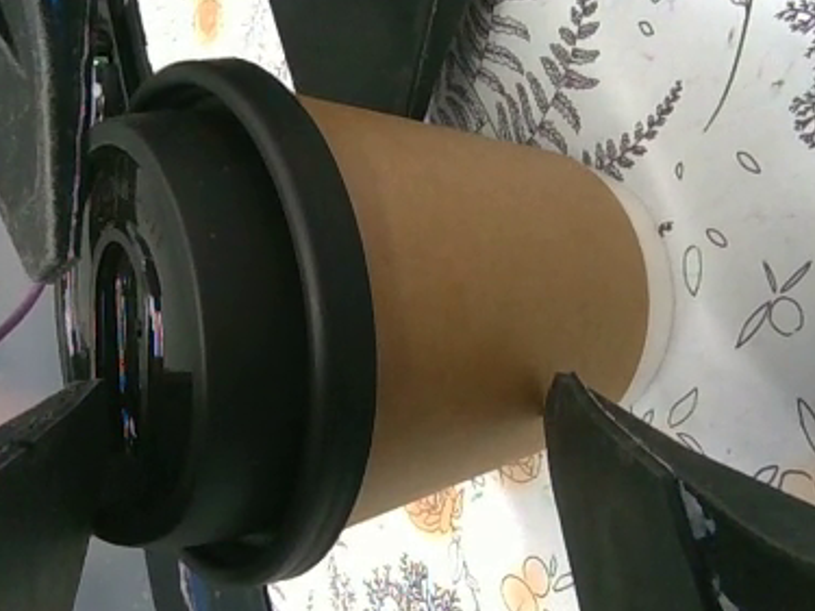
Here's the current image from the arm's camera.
**How long is the black lid, measured along its longest visible side (m)?**
0.08 m.

